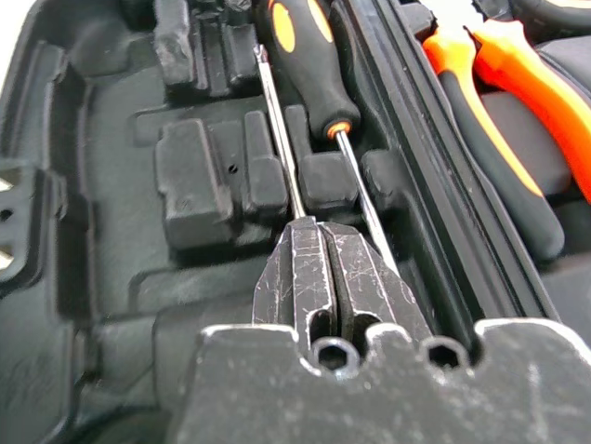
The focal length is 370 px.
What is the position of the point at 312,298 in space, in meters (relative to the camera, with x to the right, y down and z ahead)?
(0.003, 0.014, 0.067)

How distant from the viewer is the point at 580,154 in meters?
0.131

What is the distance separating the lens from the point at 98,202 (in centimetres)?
13.9

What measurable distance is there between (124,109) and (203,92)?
3.6 cm

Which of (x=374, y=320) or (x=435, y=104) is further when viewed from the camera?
(x=435, y=104)

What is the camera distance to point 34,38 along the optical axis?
14.8 cm

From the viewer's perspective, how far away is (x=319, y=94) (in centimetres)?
14.2

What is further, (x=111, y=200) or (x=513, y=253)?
(x=111, y=200)

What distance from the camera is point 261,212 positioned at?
0.395 feet

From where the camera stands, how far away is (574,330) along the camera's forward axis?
0.103 metres

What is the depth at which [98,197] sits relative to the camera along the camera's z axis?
0.459 feet

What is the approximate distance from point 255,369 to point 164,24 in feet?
0.521

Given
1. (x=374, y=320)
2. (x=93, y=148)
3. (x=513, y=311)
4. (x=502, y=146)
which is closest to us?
(x=374, y=320)

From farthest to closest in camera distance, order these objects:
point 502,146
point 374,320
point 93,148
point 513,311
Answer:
point 93,148 → point 502,146 → point 513,311 → point 374,320

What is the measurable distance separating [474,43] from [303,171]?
0.317ft

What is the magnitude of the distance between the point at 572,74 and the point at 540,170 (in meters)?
0.046

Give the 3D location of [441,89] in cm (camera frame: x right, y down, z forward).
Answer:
(5.4, -4.9, 13.6)

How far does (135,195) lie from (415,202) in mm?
103

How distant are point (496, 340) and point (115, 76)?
7.13 inches

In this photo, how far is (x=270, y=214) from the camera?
12.1 cm

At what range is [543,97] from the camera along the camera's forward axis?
0.140 metres

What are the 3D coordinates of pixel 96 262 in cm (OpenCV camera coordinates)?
(-6.9, 1.4, 12.7)

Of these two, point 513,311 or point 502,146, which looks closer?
point 513,311
